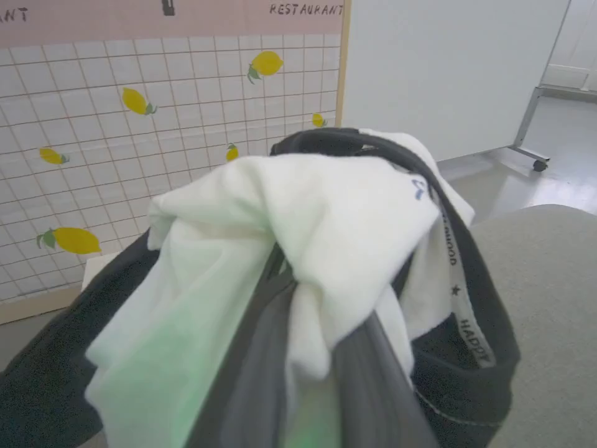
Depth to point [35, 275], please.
71 cm
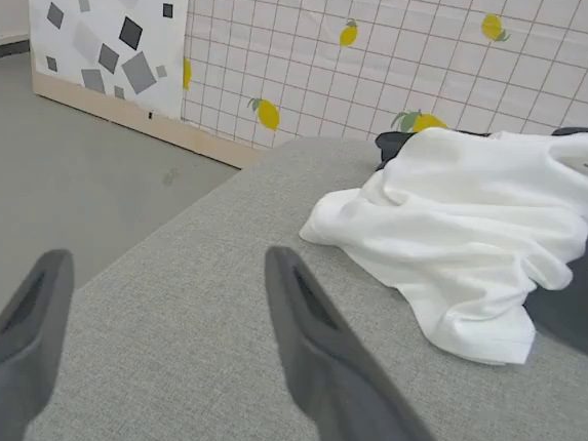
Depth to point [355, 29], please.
104 cm
